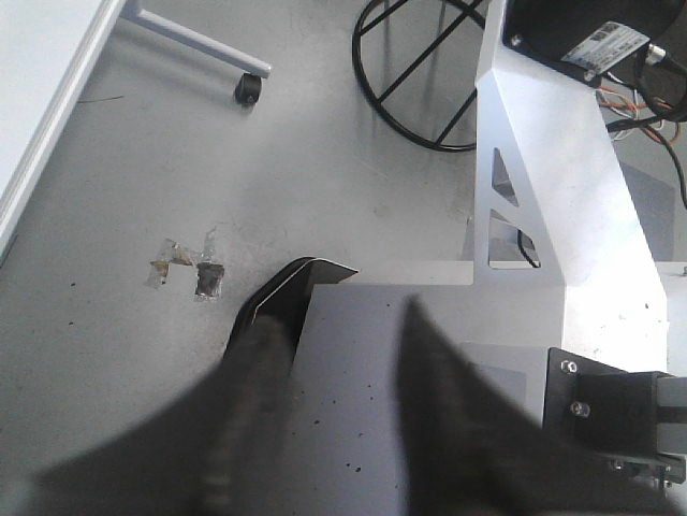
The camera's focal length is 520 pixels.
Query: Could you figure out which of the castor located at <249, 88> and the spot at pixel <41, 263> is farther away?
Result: castor located at <249, 88>
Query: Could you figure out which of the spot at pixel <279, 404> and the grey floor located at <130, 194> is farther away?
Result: grey floor located at <130, 194>
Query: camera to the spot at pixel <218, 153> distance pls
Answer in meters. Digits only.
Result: 1.113
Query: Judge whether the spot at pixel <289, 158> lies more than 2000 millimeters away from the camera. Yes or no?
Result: no
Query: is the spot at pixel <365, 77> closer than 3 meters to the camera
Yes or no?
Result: yes
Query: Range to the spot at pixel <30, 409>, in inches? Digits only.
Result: 34.5
